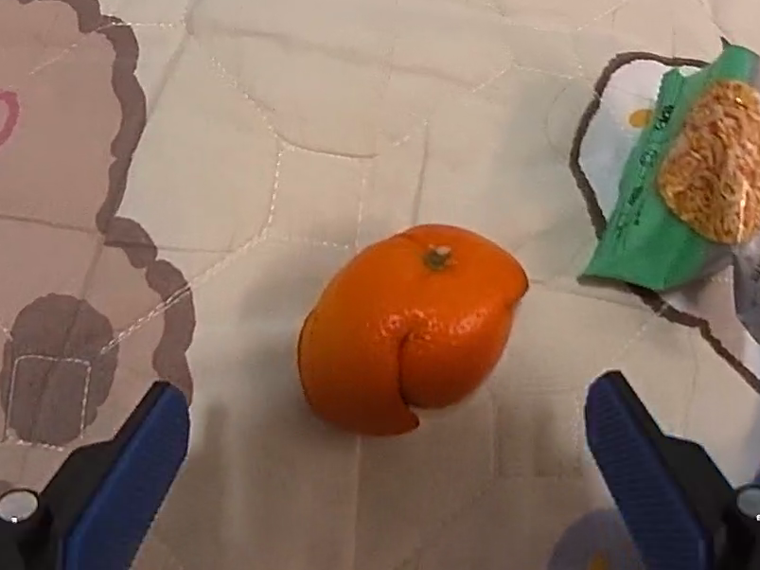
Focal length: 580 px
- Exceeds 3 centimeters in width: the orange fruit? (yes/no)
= yes
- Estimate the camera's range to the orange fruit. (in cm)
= 12.8
